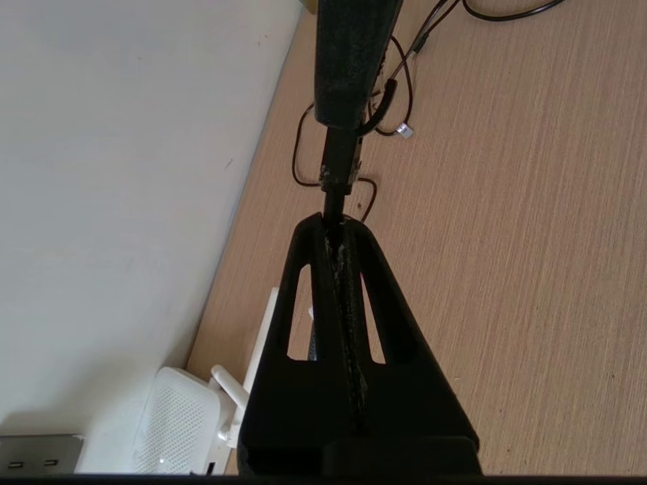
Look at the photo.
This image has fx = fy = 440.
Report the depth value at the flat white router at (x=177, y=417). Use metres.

About 0.451 m.

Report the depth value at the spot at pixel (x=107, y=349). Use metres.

About 0.448 m.

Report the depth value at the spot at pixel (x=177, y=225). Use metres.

About 0.501 m.

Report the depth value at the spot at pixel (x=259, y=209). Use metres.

About 0.539 m.

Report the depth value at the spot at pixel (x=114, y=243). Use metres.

About 0.446 m.

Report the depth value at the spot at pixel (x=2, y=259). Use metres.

About 0.368 m.

